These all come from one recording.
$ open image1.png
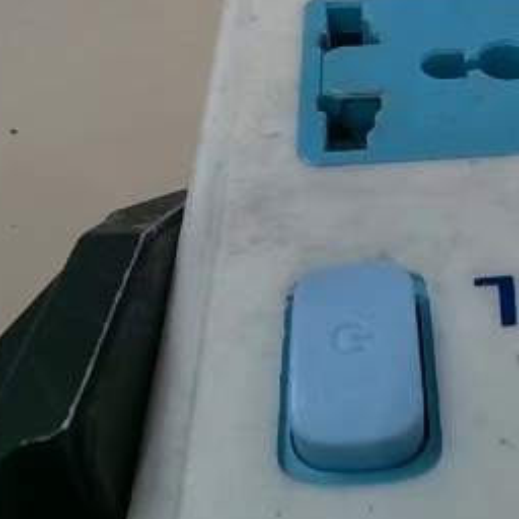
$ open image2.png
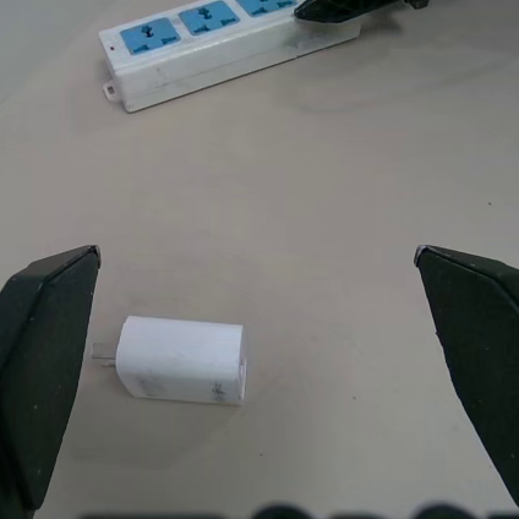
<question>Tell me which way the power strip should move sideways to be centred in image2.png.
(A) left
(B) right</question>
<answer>B</answer>
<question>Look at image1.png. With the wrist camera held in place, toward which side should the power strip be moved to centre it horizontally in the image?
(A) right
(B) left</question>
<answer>B</answer>
